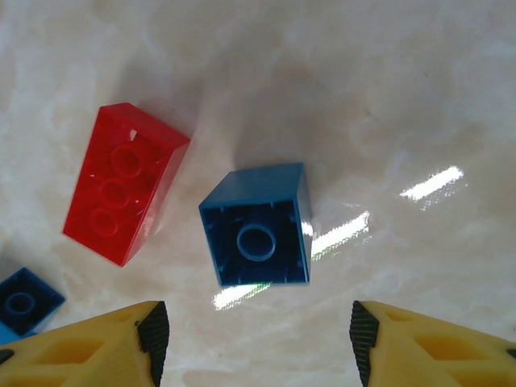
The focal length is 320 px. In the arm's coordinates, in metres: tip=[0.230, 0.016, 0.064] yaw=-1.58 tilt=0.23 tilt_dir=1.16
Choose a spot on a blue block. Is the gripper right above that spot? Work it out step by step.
Blue block: pixel (255, 214)
Going straight down, the gripper lands at: (269, 287)
Gap right in the picture ~ -0.006 m
Gap up in the picture ~ 0.023 m
Picture right, in the arm's axes = (cos(yaw), sin(yaw)) = (cos(-1.58), sin(-1.58)) = (-0.009, -1.000)
Picture up, in the arm's axes = (-sin(yaw), cos(yaw)) = (1.000, -0.009)
Move = gap right * picture right + gap up * picture up = -0.006 * (-0.009, -1.000) + 0.023 * (1.000, -0.009) = (0.023, 0.006) m
Target = tip + move = (0.230, 0.016) + (0.023, 0.006) = (0.253, 0.022) m
Length of the move = sqrt(0.023**2 + 0.006**2) = 0.024 m
Lined up (within 0.02 m)? 0.024 >= 0.02, so no
